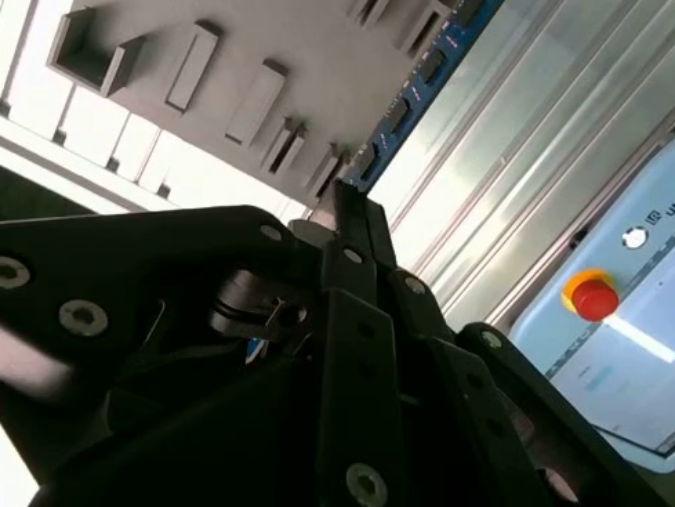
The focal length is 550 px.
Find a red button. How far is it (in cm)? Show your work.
Location: (594, 299)
Edge pixels: (579, 284), (609, 315)
Size in pixels = sqrt((609 - 579)**2 + (315 - 284)**2) = 43 px
True size ~ 2.9 cm
Depth = focal length * true size / size in pixels = 550 * 2.9 / 43 = 37.1 cm
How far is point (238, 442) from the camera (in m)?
0.070
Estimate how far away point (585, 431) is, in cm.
10.5
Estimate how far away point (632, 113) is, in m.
0.370
